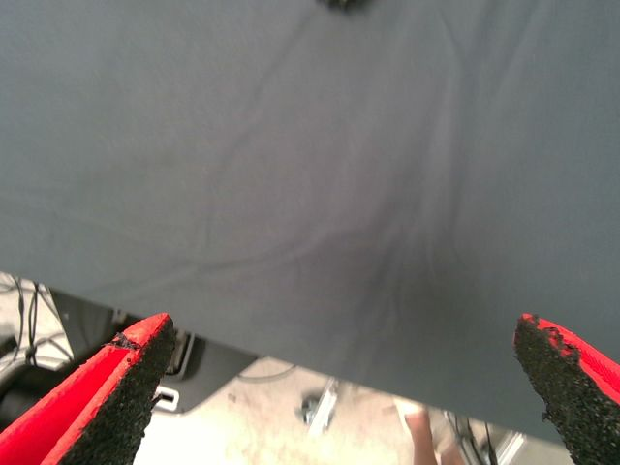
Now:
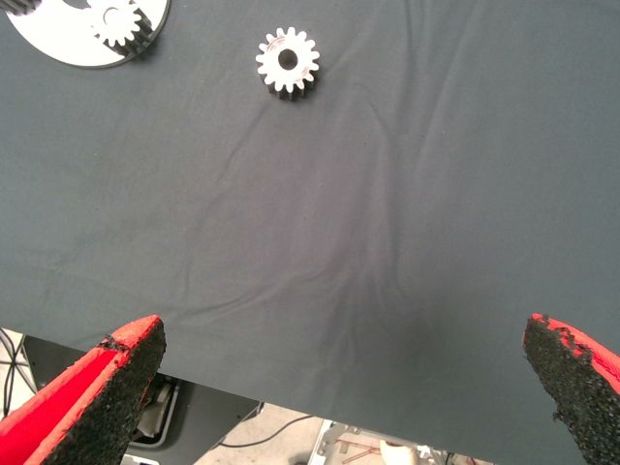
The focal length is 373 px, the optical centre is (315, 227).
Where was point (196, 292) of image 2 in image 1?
[218, 244]
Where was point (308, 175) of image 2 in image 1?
[357, 110]
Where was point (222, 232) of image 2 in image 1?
[250, 175]
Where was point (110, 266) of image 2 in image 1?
[120, 211]
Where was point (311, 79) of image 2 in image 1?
out of view
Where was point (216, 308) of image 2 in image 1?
[241, 263]
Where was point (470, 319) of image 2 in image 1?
[532, 289]
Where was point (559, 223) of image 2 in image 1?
out of view
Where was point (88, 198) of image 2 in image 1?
[91, 128]
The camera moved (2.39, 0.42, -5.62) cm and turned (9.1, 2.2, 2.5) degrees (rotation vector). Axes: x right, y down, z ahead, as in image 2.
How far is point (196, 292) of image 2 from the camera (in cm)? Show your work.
In image 1: (218, 244)
Lens distortion: small
With the camera's turn undone = (218, 244) rotated by (-9.1, -2.2, -2.5) degrees = (202, 310)
Parallax in y = 310 - 292 = 18 px
Pixels from centre = 310 - 227 = 83 px
Depth = (focal length * move down - pixels from centre * move ahead) / parallax = (373 * 0.42 - 83 * (-5.62)) / 18 = (156.66 - (-466.46)) / 18 = 623.12 / 18 = 34.6 cm
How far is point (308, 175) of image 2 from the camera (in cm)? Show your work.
In image 1: (357, 110)
Lens distortion: small
With the camera's turn undone = (357, 110) rotated by (-9.1, -2.2, -2.5) degrees = (338, 171)
Parallax in x = 338 - 308 = 30 px
Pixels from centre = 338 - 315 = 23 px
Depth = (focal length * move right - pixels from centre * move ahead) / parallax = (373 * 2.39 - 23 * (-5.62)) / 30 = (891.47 - (-129.26)) / 30 = 1020.73 / 30 = 34.0 cm
